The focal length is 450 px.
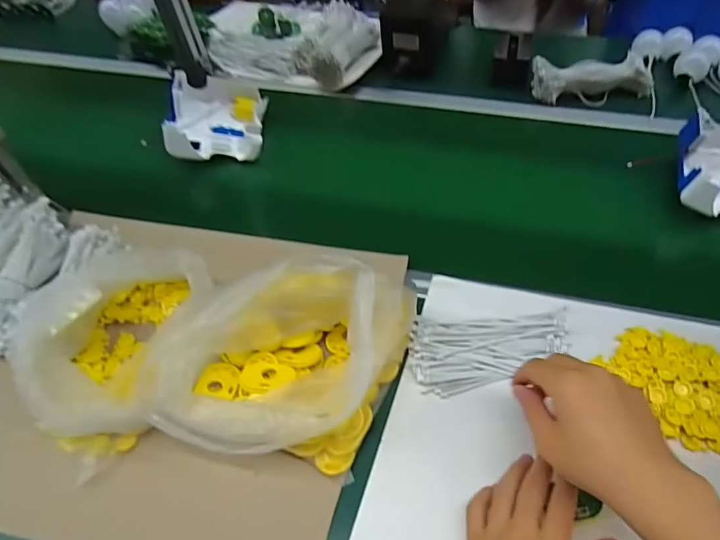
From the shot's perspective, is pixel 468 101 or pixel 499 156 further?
pixel 499 156

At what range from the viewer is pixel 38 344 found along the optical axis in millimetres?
465

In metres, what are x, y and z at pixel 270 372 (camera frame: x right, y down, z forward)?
(-0.087, 0.107, 0.476)

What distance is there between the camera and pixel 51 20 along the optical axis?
123.0 cm

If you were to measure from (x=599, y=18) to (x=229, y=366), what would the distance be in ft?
7.19

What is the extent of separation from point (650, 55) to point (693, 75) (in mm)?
94

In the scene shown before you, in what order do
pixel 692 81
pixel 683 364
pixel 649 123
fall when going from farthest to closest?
1. pixel 692 81
2. pixel 649 123
3. pixel 683 364

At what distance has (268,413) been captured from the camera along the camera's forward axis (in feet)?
1.34

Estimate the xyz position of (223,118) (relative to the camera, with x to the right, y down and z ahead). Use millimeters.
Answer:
(-221, -251, 832)

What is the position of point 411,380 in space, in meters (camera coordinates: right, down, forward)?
(0.056, 0.117, 0.466)

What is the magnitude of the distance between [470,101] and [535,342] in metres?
0.55

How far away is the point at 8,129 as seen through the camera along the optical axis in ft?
4.23

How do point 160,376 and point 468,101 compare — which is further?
point 468,101

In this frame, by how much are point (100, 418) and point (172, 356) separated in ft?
0.25

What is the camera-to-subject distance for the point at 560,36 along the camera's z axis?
1159 mm

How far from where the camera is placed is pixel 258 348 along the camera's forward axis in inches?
19.73

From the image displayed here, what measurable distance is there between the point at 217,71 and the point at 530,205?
68.2 cm

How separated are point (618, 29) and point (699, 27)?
31.9 centimetres

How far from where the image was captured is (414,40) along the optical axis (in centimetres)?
87.3

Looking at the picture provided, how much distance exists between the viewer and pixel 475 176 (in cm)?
96.5

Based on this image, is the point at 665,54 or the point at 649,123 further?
the point at 665,54

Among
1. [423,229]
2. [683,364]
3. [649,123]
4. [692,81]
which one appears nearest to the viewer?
[683,364]

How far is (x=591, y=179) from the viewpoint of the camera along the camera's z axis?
0.83 metres
